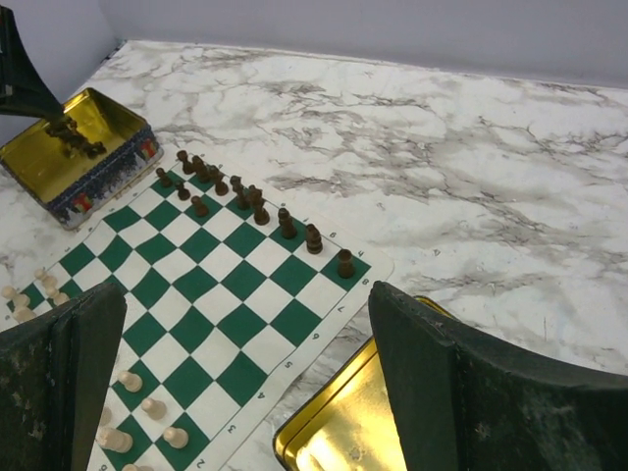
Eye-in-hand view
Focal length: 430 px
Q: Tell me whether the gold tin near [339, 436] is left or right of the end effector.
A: right
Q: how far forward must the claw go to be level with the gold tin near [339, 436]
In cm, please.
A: 1.5cm
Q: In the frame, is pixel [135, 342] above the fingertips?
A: no
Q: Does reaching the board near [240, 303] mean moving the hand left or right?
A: left
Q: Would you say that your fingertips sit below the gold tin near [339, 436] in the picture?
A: no
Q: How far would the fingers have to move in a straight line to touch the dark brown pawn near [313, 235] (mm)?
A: 283mm
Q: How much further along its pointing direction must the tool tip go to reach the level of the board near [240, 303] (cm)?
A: 14.6cm
